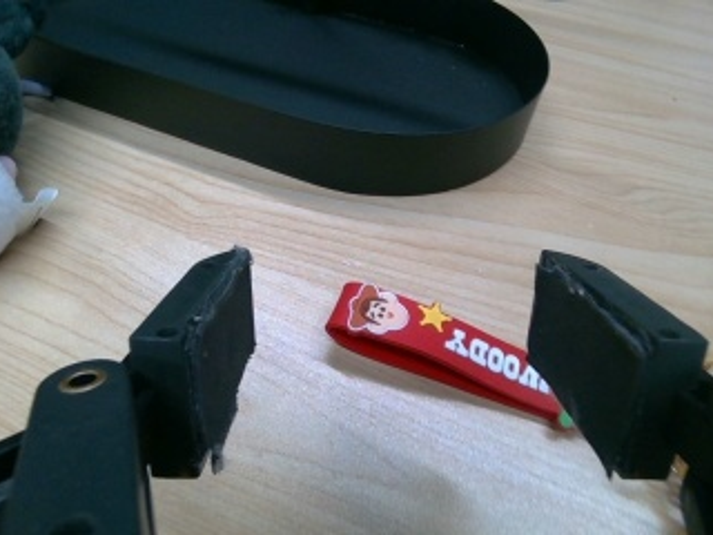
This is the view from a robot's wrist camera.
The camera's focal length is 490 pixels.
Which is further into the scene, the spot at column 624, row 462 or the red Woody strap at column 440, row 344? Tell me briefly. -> Probably the red Woody strap at column 440, row 344.
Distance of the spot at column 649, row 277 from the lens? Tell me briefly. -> About 17.8 cm from the camera.
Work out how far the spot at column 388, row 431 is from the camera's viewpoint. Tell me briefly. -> Maybe 13.4 cm.
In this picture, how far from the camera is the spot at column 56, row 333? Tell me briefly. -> Somewhere near 14.6 cm.
